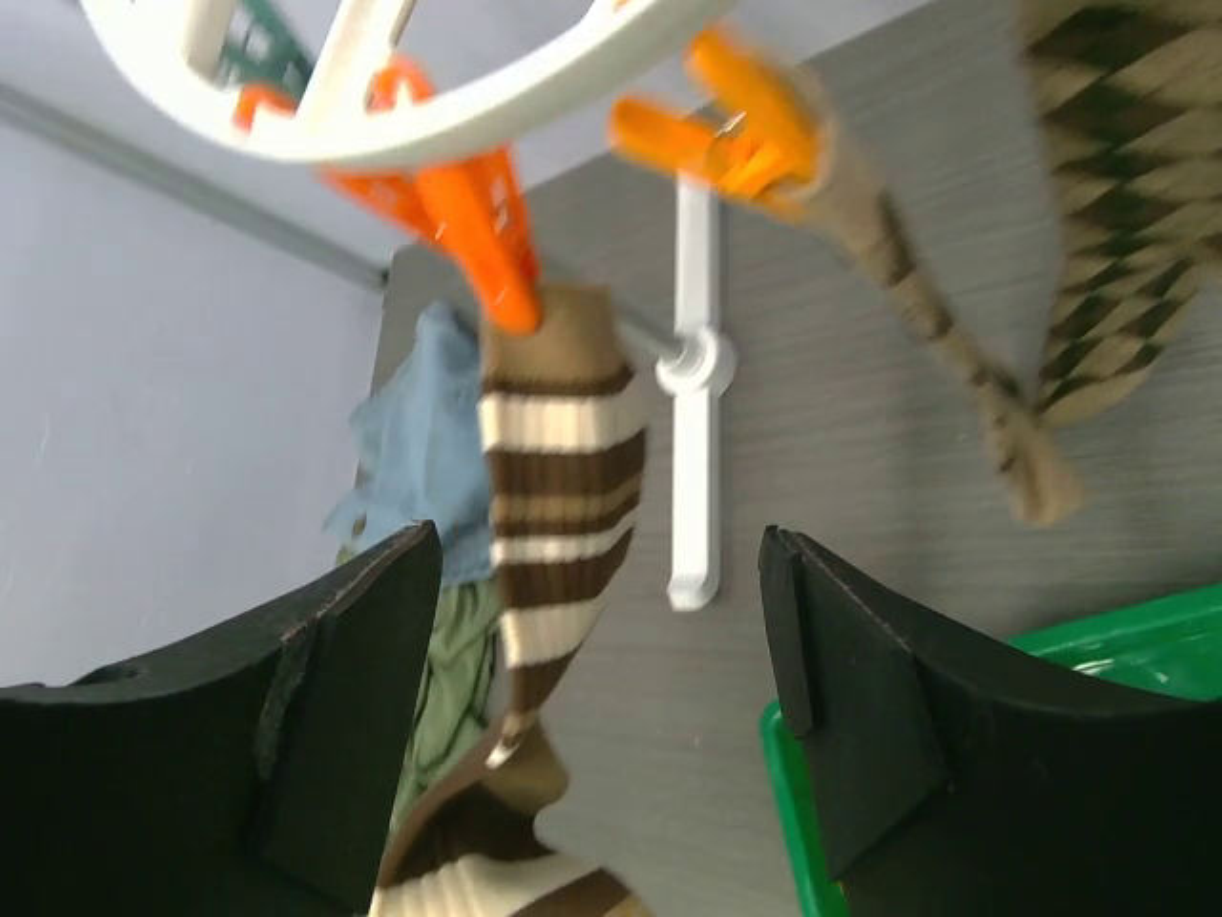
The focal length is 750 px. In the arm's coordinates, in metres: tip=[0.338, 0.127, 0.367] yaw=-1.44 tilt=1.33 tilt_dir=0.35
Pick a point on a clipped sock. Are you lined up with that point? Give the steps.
Clipped sock: pixel (564, 480)
Where the gripper would land, going straight down: (1031, 674)
Gap right in the picture ≈ -0.044 m
Gap up in the picture ≈ 0.033 m
Picture right, in the arm's axes = (cos(yaw), sin(yaw)) = (cos(-1.44), sin(-1.44)) = (0.130, -0.991)
Picture up, in the arm's axes = (-sin(yaw), cos(yaw)) = (0.991, 0.130)
Move = gap right * picture right + gap up * picture up = -0.044 * (0.130, -0.991) + 0.033 * (0.991, 0.130) = (0.027, 0.048) m
New position = tip + move = (0.338, 0.127) + (0.027, 0.048) = (0.365, 0.175) m
Length of the move = sqrt(0.027^2 + 0.048^2) = 0.055 m
Lined up (within 0.02 m)? 0.055 >= 0.02, so no
